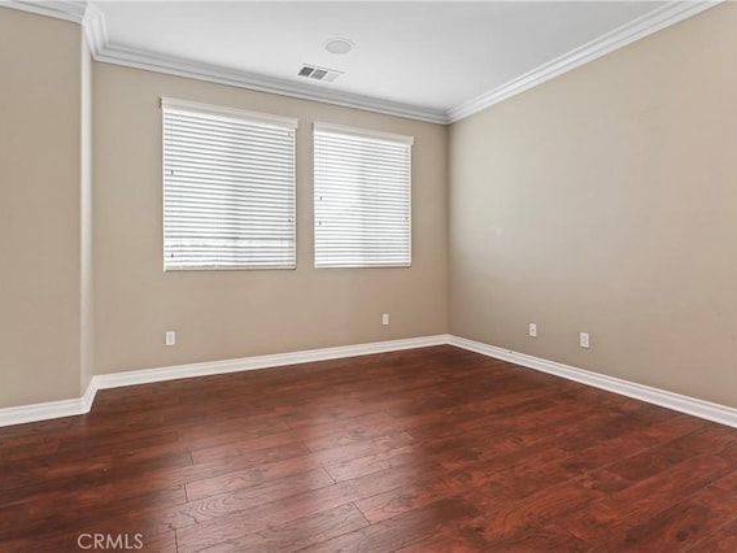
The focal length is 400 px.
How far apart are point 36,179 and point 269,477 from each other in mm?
2398

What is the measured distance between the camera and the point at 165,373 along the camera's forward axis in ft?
11.4

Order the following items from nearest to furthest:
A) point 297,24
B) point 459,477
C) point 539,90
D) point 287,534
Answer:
1. point 287,534
2. point 459,477
3. point 297,24
4. point 539,90

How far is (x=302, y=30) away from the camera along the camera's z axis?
3.02 m

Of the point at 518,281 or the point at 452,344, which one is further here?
the point at 452,344

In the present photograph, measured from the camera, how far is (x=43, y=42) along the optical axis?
8.50ft

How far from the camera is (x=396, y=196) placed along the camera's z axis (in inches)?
185

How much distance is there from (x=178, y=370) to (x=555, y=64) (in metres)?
4.28

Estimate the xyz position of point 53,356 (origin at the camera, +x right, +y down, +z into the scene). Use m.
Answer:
(-2.09, 0.53, 2.63)

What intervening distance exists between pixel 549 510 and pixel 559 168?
115 inches

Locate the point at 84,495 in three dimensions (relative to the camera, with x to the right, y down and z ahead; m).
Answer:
(-1.26, 0.97, 1.76)

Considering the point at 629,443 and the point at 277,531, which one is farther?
the point at 629,443

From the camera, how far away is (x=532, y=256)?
12.9ft

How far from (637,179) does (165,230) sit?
12.5 ft

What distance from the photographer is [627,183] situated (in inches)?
123

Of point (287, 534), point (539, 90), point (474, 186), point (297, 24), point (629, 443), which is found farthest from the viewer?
point (474, 186)

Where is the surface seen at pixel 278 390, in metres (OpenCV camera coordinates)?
(-0.73, 0.91, 3.22)

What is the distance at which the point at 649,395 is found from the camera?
2.99 meters

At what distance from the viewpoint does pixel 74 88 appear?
266cm

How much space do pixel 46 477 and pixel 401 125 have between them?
4326 mm

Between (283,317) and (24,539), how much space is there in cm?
263

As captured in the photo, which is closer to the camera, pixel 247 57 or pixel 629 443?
pixel 629 443

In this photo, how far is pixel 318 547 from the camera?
1.46 meters
